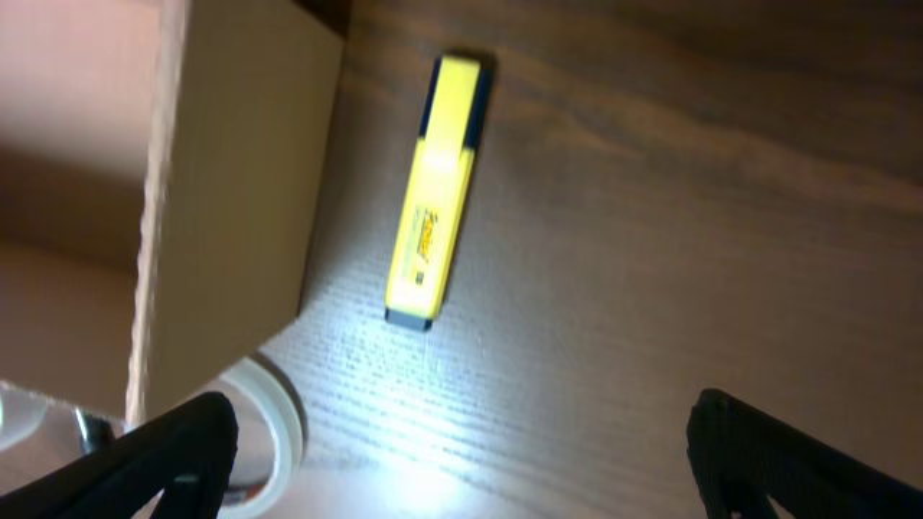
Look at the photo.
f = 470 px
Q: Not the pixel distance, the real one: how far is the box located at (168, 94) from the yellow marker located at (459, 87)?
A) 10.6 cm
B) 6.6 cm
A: A) 10.6 cm
